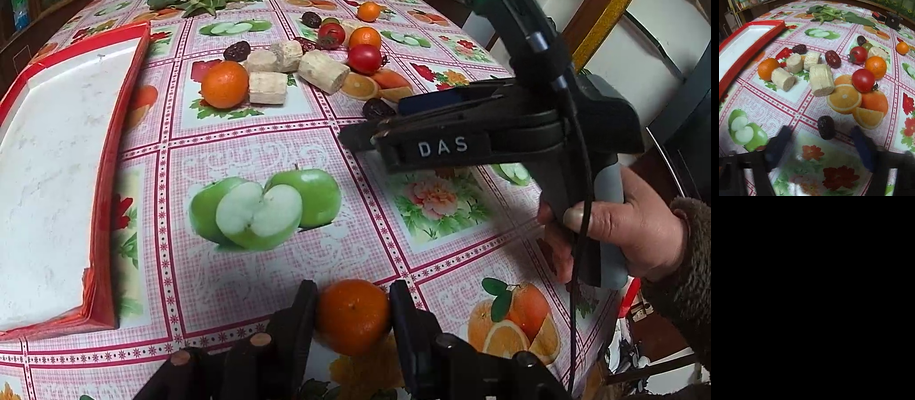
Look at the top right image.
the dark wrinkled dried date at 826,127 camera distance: 10.8cm.
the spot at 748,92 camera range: 15.0cm.
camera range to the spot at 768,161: 6.0cm.
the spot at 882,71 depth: 12.8cm.
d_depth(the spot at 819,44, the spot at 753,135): 7.7cm.
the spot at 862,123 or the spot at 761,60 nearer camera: The spot at 862,123.
